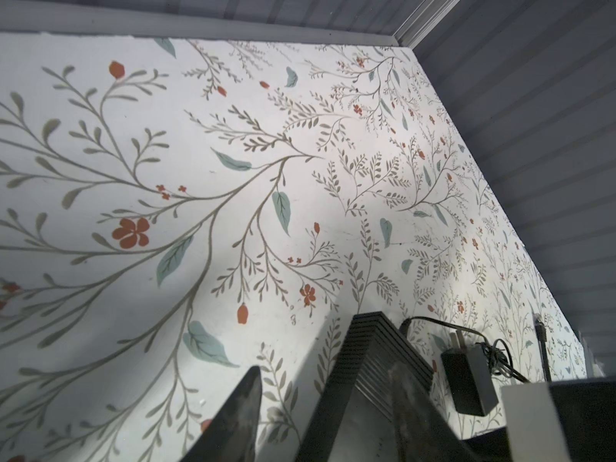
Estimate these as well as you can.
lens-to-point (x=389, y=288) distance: 233 millimetres
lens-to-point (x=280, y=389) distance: 150 millimetres
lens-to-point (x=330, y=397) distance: 155 millimetres
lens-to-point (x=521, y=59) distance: 437 millimetres
